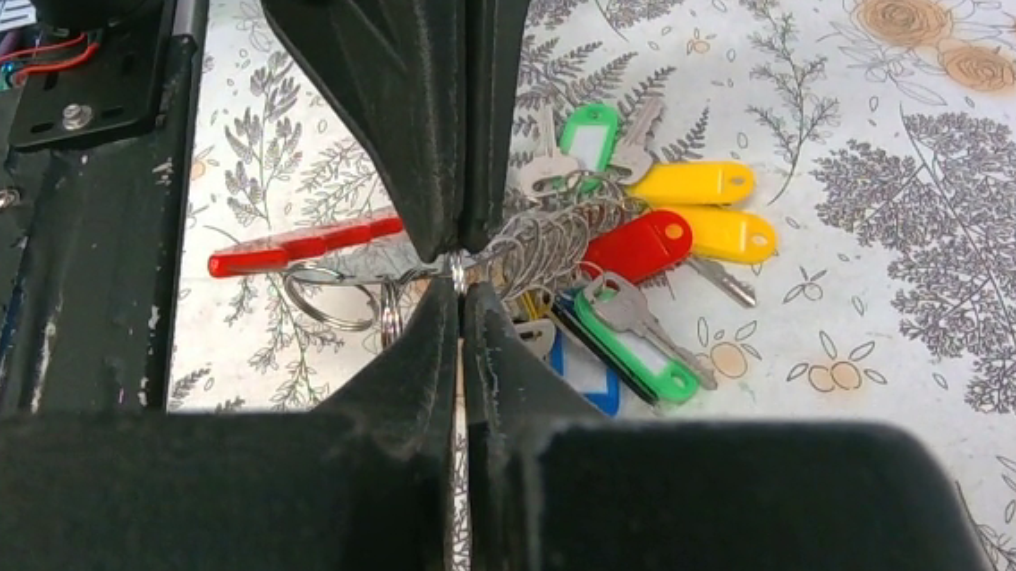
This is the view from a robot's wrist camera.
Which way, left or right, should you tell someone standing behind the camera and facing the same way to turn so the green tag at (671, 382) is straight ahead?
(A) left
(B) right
B
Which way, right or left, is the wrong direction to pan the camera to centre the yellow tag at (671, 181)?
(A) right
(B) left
B
